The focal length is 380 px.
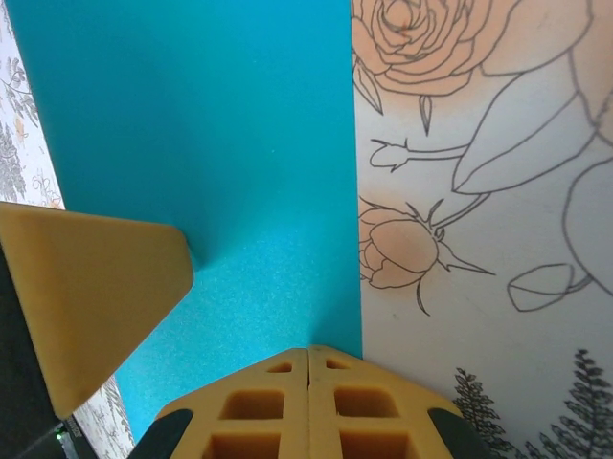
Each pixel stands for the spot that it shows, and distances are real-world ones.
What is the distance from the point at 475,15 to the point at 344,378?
2.56 inches

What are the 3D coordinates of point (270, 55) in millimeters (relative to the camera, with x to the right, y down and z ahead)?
(-7, -34, 73)

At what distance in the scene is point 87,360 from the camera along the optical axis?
0.202 ft

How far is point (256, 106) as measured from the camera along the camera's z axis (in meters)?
0.079

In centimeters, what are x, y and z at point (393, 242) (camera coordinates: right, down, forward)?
(1.6, 0.2, 6.9)

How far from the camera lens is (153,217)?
0.112 metres

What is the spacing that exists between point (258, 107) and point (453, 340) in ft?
0.193

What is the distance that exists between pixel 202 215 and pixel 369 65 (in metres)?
0.057

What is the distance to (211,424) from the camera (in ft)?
0.198

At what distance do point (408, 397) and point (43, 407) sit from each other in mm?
61

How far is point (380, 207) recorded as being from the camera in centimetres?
6.9

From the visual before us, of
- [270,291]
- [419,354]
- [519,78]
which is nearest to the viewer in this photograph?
[519,78]

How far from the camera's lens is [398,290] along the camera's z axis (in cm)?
7.1

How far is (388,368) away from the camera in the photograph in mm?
78

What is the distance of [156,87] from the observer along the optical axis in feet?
0.311

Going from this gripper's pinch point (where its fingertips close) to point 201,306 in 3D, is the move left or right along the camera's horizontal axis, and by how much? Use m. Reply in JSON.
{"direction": "left", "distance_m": 0.032}

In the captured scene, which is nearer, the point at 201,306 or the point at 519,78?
the point at 519,78

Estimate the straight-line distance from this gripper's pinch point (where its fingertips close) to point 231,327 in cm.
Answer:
2.6

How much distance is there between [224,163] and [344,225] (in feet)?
0.110

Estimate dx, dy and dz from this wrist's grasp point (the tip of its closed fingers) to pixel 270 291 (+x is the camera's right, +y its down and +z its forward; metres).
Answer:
(-0.010, -0.019, -0.001)

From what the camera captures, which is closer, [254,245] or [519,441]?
[519,441]

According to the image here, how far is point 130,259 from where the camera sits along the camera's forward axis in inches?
2.96

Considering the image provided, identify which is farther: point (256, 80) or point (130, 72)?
point (130, 72)

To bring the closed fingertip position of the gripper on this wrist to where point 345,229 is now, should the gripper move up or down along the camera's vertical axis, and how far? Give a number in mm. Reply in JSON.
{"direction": "up", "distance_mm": 34}

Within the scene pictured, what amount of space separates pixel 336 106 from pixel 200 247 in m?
0.056

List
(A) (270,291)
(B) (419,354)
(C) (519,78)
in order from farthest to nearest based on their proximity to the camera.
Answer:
(A) (270,291), (B) (419,354), (C) (519,78)

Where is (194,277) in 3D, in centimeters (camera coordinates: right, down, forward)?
(-3.2, 1.4, 10.9)
